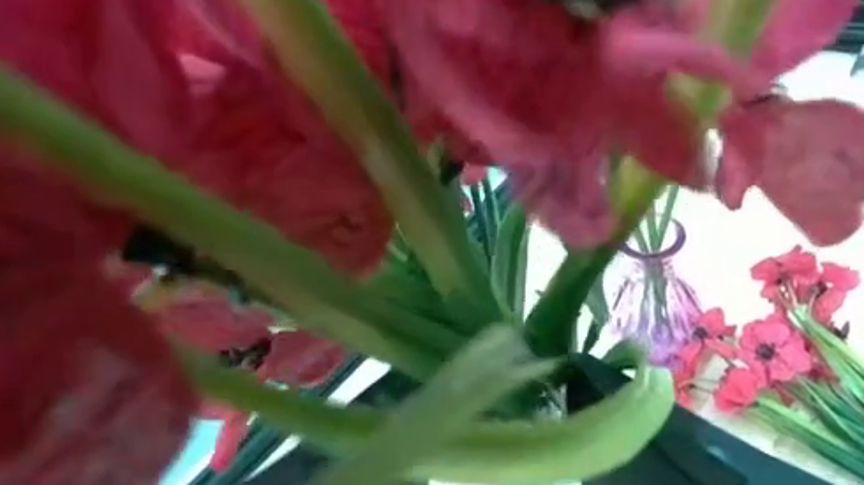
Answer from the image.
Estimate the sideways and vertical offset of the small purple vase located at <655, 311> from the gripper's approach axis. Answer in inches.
Move the gripper 4.6 in to the right and 3.1 in down.
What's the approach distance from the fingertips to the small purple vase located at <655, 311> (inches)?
Something like 8.9 in.
